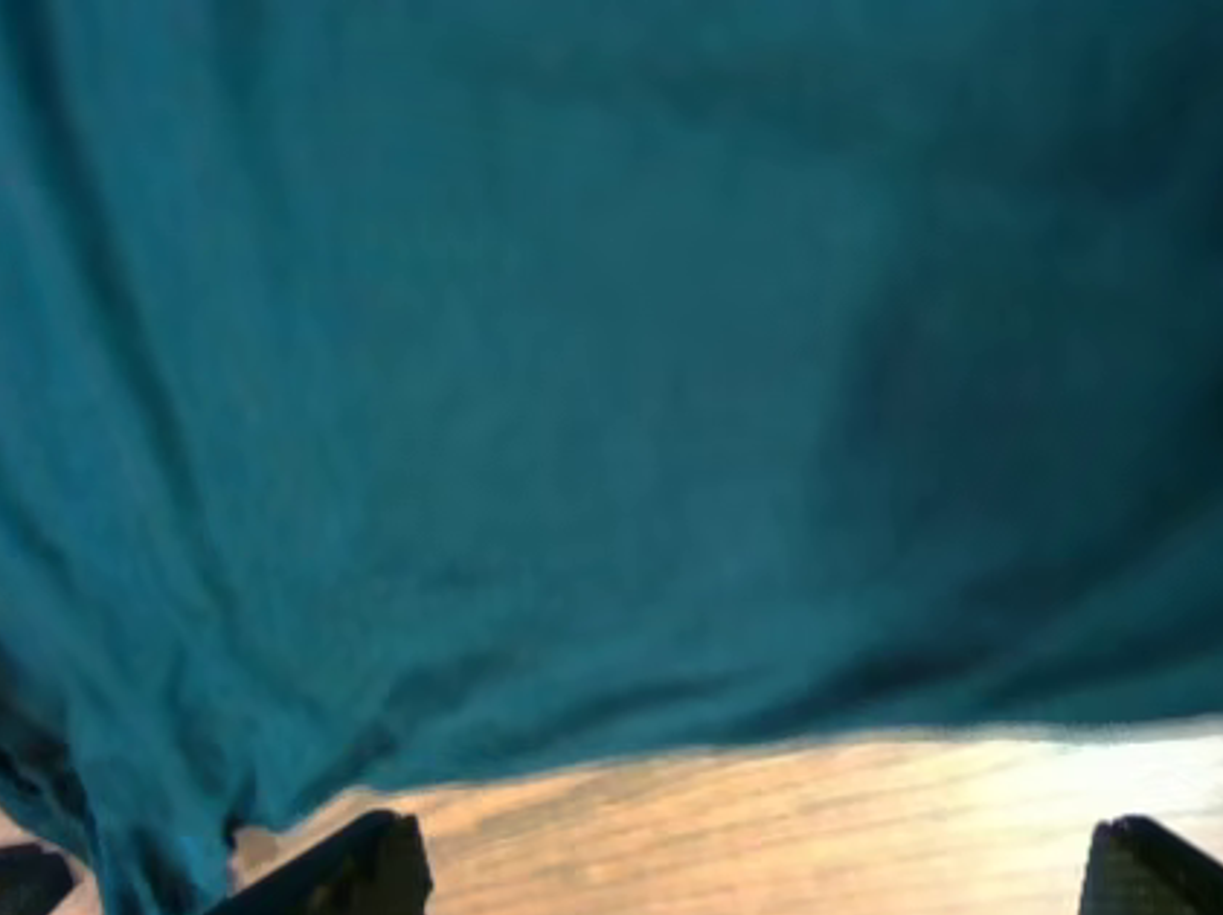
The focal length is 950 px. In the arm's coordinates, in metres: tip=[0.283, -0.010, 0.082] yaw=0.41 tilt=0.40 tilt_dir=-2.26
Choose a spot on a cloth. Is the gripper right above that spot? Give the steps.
Cloth: at (518, 387)
Going straight down, the gripper lands at: (935, 450)
Gap right in the picture ~ -0.084 m
Gap up in the picture ~ -0.004 m
Picture right, in the arm's axes = (cos(yaw), sin(yaw)) = (cos(0.41), sin(0.41)) = (0.917, 0.399)
Picture up, in the arm's axes = (-sin(yaw), cos(yaw)) = (-0.399, 0.917)
Move = gap right * picture right + gap up * picture up = -0.084 * (0.917, 0.399) + (-0.004) * (-0.399, 0.917) = (-0.075, -0.037) m
Target = tip + move = (0.283, -0.010) + (-0.075, -0.037) = (0.208, -0.047) m
Length of the move = sqrt((-0.075)**2 + (-0.037)**2) = 0.084 m
Lined up (within 0.02 m)? 0.084 >= 0.02, so no
